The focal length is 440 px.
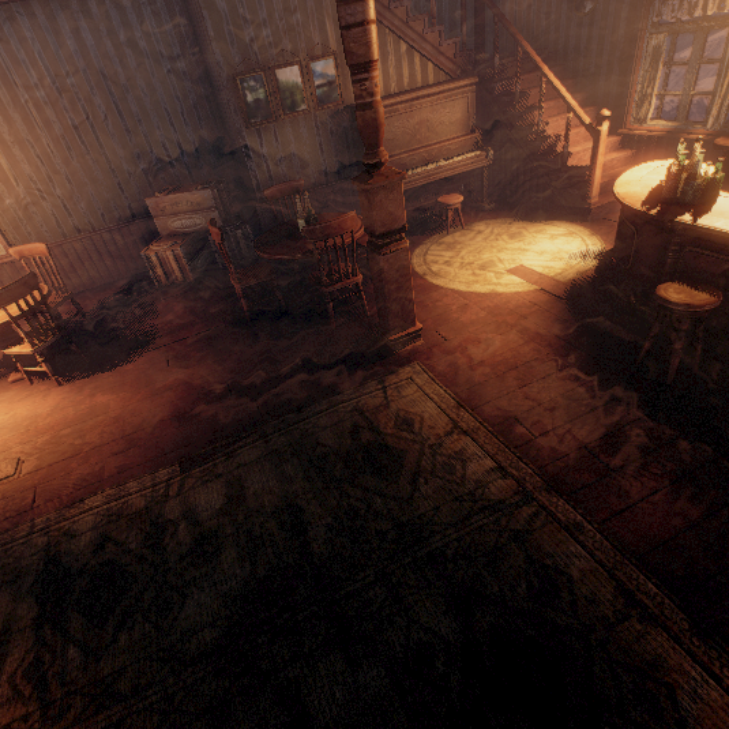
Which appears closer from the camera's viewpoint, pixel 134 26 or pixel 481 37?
pixel 134 26

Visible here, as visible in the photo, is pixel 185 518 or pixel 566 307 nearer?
pixel 185 518

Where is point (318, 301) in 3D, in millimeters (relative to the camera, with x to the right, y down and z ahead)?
(-563, -739, 5220)

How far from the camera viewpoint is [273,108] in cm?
624

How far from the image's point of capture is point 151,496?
3.32 meters

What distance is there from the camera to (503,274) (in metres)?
5.38

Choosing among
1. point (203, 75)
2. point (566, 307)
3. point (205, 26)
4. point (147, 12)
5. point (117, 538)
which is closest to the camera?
point (117, 538)

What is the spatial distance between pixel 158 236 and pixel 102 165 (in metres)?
1.28

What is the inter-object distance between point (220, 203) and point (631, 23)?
6293mm

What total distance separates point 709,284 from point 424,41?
5.49m

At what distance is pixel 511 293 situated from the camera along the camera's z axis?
5.02m

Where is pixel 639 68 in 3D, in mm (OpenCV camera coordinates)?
(3794, -4075, 6221)

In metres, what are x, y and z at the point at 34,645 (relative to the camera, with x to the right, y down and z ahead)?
(-1.97, 1.68, 2.51)

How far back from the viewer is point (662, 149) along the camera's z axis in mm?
6333

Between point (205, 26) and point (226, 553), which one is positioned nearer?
point (226, 553)

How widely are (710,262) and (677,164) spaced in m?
1.05

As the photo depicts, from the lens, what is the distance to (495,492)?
288cm

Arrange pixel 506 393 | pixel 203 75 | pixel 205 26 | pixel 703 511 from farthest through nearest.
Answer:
pixel 203 75 > pixel 205 26 > pixel 506 393 > pixel 703 511

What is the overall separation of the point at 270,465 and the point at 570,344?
2.91 m

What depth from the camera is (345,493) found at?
10.0ft

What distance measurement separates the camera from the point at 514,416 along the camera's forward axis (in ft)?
11.4

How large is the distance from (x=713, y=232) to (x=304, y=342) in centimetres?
369

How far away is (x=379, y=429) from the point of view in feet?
11.6
